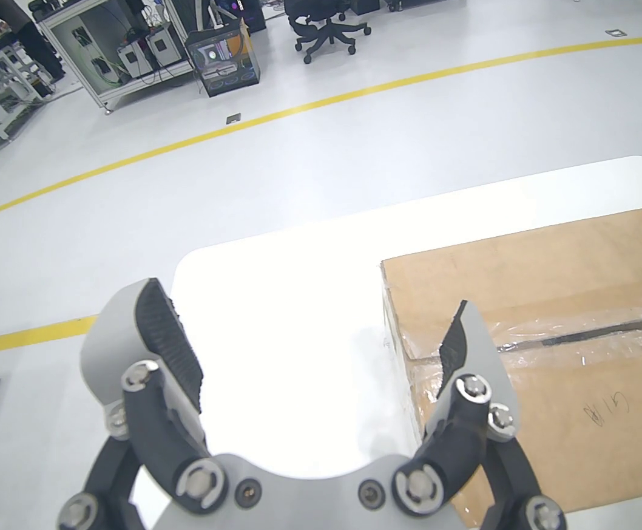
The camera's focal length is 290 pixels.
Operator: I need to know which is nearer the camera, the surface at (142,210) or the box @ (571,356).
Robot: The box @ (571,356).
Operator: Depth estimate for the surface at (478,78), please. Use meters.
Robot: 1.91 meters.
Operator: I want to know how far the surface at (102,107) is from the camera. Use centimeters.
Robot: 285 centimeters.
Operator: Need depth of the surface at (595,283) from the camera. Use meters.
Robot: 0.26 meters.
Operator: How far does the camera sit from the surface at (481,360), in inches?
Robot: 4 inches.
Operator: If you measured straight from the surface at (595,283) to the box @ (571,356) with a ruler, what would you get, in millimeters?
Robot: 81 millimeters.
